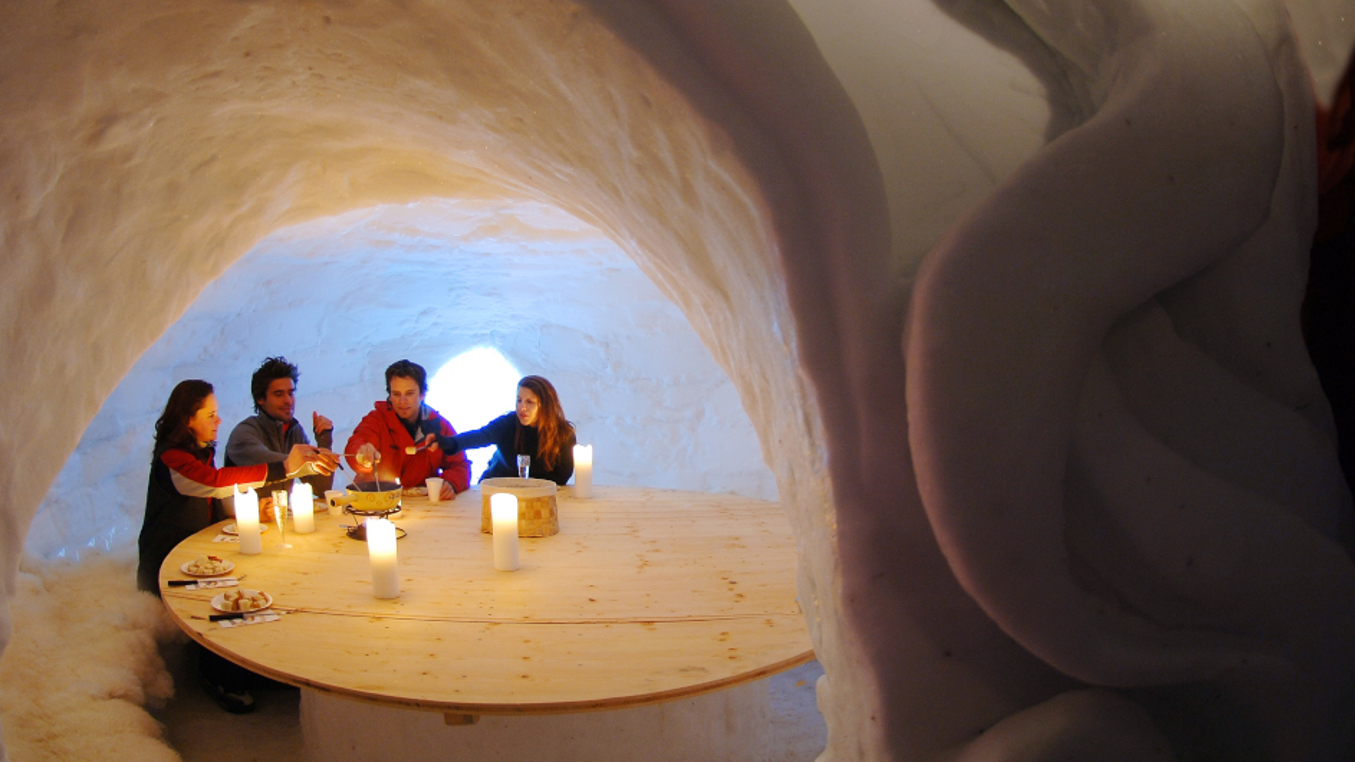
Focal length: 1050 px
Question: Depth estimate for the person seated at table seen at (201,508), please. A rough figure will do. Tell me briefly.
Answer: Estimated at 3.9 m.

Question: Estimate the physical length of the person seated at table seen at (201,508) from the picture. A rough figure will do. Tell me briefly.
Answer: It comes to about 1.2 m.

